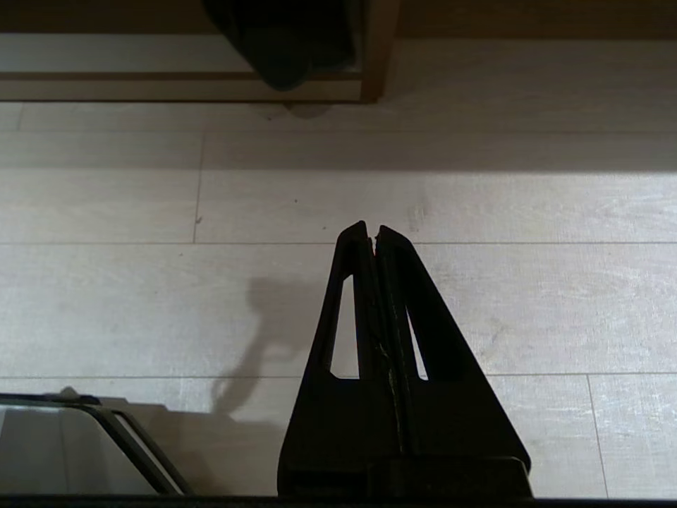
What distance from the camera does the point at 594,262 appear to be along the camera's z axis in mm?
712

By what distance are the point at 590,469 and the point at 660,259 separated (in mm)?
343

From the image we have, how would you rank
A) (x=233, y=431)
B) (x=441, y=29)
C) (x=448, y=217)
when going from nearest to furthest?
1. (x=233, y=431)
2. (x=448, y=217)
3. (x=441, y=29)

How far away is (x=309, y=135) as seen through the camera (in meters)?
0.76

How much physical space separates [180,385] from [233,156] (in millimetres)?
366

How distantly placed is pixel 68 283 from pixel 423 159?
0.59 m

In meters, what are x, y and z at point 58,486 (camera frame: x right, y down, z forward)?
(-0.233, 0.193, 0.372)

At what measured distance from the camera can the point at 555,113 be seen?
787mm

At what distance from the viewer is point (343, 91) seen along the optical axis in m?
0.75

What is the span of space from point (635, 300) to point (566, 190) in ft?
0.66

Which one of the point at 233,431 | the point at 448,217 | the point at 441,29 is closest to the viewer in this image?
the point at 233,431

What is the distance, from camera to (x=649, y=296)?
2.294ft

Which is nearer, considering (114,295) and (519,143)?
(114,295)

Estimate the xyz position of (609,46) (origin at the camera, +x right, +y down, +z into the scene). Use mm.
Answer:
(496, -379, 829)

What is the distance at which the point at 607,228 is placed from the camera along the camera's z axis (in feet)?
2.39

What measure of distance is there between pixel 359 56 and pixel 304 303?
394mm

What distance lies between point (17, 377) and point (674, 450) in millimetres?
930

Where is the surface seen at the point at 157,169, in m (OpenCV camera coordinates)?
(-0.295, -0.137, 0.737)

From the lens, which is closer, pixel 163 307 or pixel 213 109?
pixel 163 307

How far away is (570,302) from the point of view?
691mm

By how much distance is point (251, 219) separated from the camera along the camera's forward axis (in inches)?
28.19

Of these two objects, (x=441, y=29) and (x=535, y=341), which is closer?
(x=535, y=341)

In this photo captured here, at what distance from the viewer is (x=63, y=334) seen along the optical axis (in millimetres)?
653
